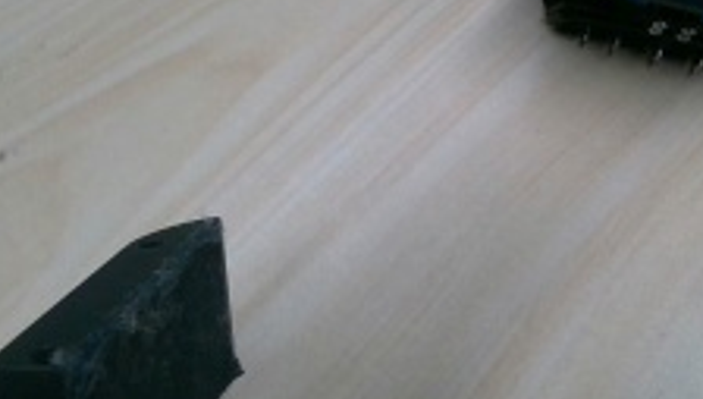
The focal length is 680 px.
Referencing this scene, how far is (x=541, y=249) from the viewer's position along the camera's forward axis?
147mm

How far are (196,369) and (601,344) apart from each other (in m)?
0.084

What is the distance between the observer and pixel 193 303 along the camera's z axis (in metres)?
0.088

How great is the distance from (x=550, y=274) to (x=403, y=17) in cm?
8.6

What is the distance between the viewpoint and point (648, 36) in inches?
6.41

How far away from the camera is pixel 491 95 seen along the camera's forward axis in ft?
0.564

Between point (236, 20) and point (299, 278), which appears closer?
point (299, 278)

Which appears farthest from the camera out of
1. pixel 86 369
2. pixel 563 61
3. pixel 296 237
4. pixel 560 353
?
pixel 563 61

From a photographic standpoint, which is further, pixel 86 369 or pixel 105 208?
pixel 105 208

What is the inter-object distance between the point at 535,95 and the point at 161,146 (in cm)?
9.3

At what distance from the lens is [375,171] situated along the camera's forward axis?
0.534ft

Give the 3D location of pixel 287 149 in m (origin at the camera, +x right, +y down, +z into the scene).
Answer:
(-0.015, -0.012, 0.168)

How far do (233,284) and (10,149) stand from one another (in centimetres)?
6.8

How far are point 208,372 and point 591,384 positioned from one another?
0.078 metres

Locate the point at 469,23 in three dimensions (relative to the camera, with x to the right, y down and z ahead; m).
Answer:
(0.033, -0.049, 0.186)

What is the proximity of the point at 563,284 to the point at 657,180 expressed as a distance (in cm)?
3.7

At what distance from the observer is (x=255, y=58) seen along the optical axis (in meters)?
0.185

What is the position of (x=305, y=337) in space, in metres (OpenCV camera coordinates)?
(-0.009, 0.028, 0.142)

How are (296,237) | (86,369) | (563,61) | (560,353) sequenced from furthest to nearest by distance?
(563,61), (296,237), (560,353), (86,369)

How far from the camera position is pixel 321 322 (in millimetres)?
144

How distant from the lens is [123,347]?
2.87 inches

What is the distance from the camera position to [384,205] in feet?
0.516
